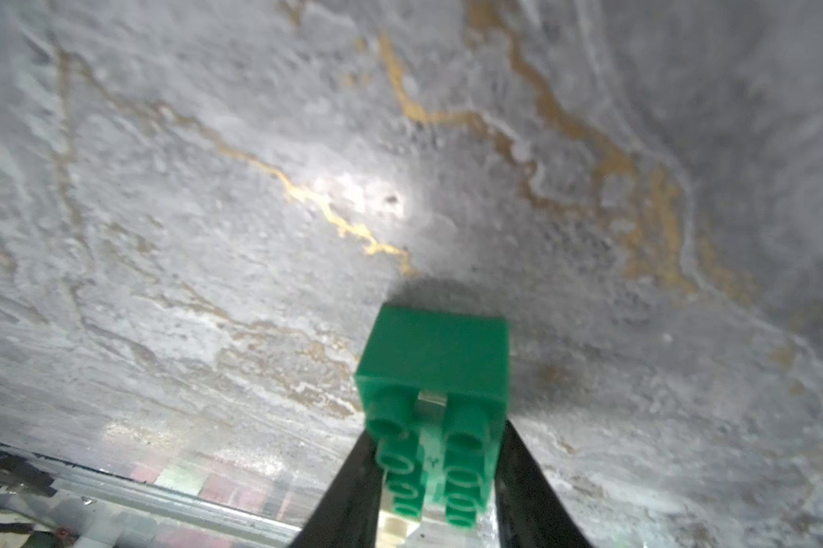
**Question:** Find the true width of the green brick. A rough figure will do. Say it as you would aloud.
**Answer:** Thirty-one millimetres

**Question:** What length does the green brick have? A rough figure will do. Say it as you would aloud.
**Answer:** Fifty-six millimetres

**Question:** What's the distance from my viewpoint to the green brick? A rough figure will do. Say it as you would aloud.
**Answer:** Sixty-seven millimetres

